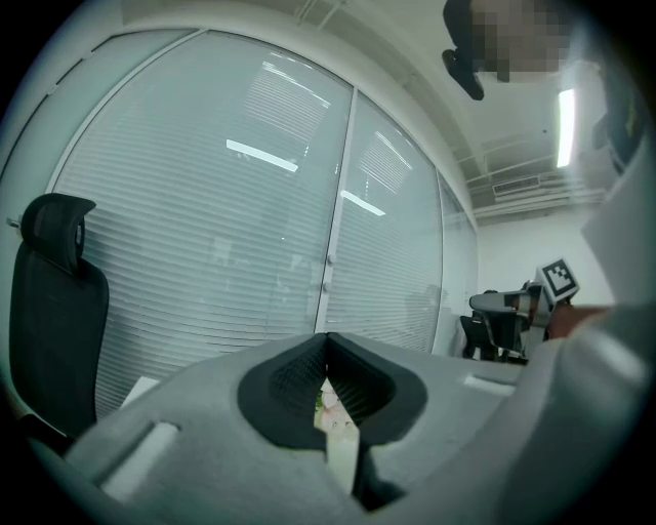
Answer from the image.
Guess how far point (359, 246) is from the lens. Answer in centimetres. Tell me briefly.
=> About 62.3 cm from the camera.
how far between point (442, 184) and point (428, 240)
Answer in centimetres. Tell me briefly.
=> approx 88.9 cm
Distance of point (310, 328) from the lens in centimetres? Tell me briefly.
=> Estimated at 49.5 cm.
How far away does point (196, 341) sit from the point where this was shot in centimetres? Answer in a sentence.
=> I'd say 31.5 cm.
